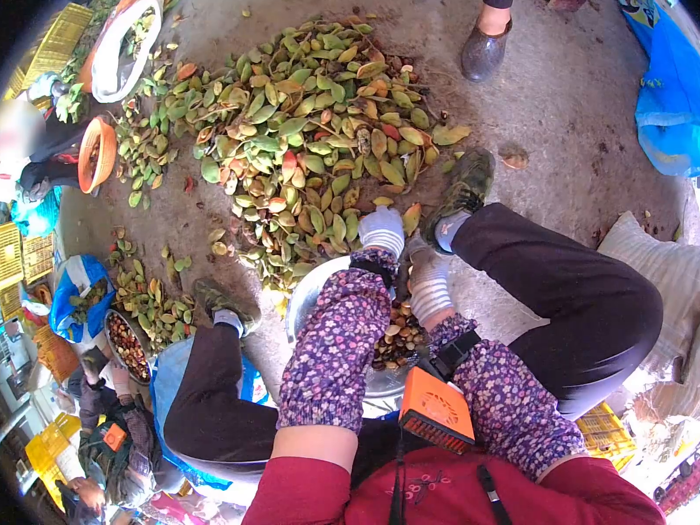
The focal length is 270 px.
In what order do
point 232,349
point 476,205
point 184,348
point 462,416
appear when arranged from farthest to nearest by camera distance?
point 184,348 > point 232,349 > point 476,205 > point 462,416

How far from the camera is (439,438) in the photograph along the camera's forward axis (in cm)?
21.8

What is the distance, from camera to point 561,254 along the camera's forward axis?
10.87 inches

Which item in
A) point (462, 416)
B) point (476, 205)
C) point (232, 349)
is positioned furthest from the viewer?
point (232, 349)

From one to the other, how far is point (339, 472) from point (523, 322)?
1.994 feet

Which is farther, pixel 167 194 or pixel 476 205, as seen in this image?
pixel 167 194

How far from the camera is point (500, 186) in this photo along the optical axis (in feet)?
1.72

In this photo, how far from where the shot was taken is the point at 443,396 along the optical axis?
0.28 meters

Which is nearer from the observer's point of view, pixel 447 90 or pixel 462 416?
pixel 462 416

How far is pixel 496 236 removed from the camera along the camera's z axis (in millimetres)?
383

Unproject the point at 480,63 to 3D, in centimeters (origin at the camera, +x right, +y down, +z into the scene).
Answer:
(27.4, -45.1, 42.2)

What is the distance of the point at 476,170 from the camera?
1.590ft

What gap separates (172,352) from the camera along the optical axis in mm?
645

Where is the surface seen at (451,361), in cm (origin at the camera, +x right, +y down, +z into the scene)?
(13.7, 13.5, 33.0)

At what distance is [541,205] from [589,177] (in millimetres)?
189

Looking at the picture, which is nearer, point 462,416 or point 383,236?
point 462,416

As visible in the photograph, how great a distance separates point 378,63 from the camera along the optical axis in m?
0.44

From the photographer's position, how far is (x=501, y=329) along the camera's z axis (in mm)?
600

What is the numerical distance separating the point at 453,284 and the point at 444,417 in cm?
40.9

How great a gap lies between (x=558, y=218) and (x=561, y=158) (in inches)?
6.14

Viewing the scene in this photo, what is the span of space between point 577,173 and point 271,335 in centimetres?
94.2

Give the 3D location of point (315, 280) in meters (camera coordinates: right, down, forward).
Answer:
(-0.071, 0.037, 0.544)

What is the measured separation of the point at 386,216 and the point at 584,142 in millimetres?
576
